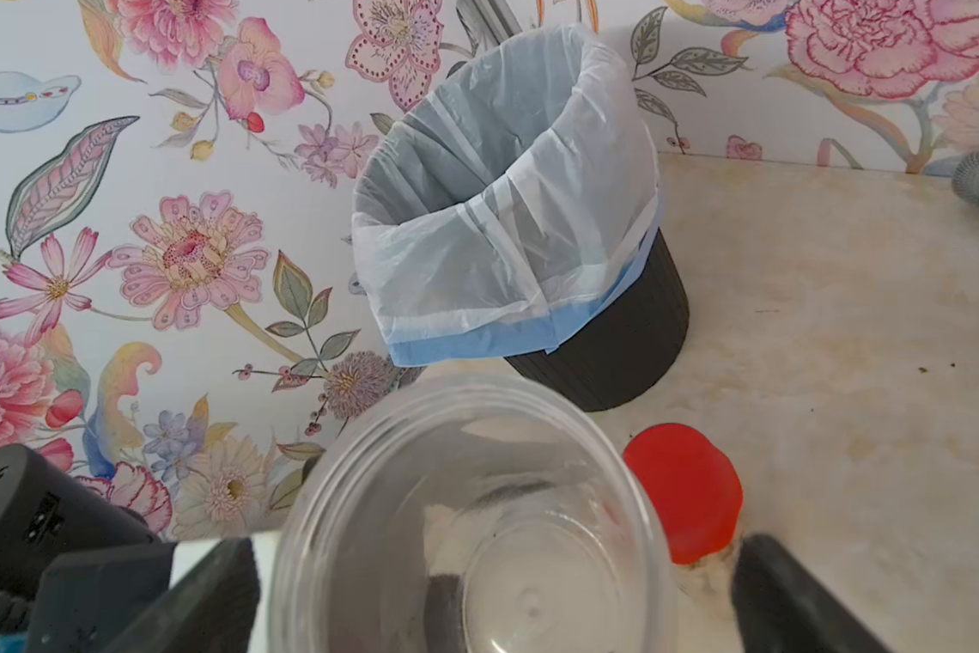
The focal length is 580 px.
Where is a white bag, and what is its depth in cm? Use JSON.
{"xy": [504, 198], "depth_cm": 37.8}
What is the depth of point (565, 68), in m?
0.503
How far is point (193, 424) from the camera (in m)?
0.674
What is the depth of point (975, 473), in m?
0.367
